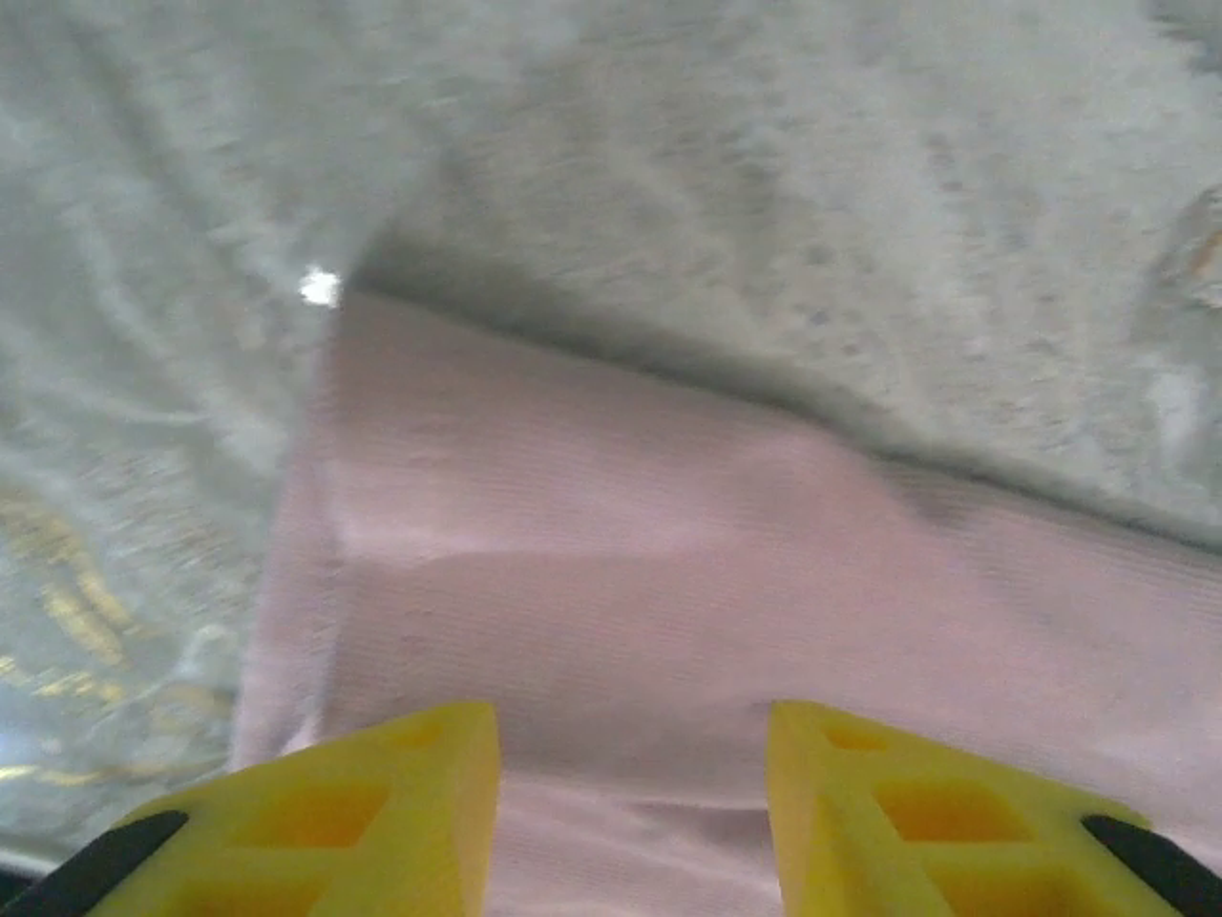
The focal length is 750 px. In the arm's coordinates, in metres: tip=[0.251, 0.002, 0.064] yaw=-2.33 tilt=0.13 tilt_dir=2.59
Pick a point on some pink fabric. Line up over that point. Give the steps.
Pink fabric: pixel (617, 554)
Going straight down, the gripper lands at: (623, 511)
Error right in the image ≈ -0.001 m
Error up in the image ≈ -0.012 m
Image right, in the arm's axes = (cos(yaw), sin(yaw)) = (cos(-2.33), sin(-2.33)) = (-0.688, -0.725)
Image up, in the arm's axes = (-sin(yaw), cos(yaw)) = (0.725, -0.688)
Move = error right · image right + error up · image up = -0.001 · (-0.688, -0.725) + (-0.012) · (0.725, -0.688) = (-0.008, 0.009) m
Goal = tip + move = (0.251, 0.002) + (-0.008, 0.009) = (0.243, 0.011) m
Distance to move = √((-0.008)² + 0.009²) = 0.012 m
Lined up already (within 0.02 m)? 0.012 < 0.02, so yes
